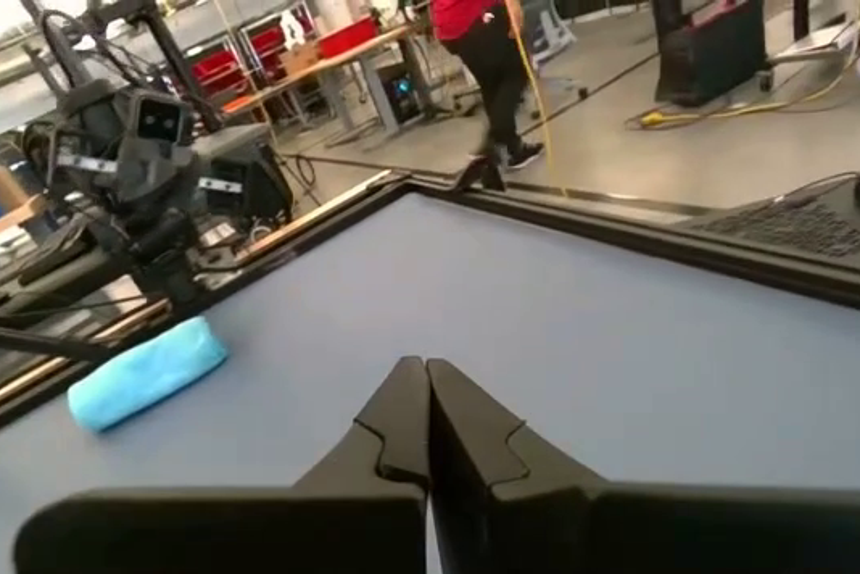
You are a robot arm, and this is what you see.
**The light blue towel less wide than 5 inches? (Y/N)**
Y

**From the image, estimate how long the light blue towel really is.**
6.1 inches

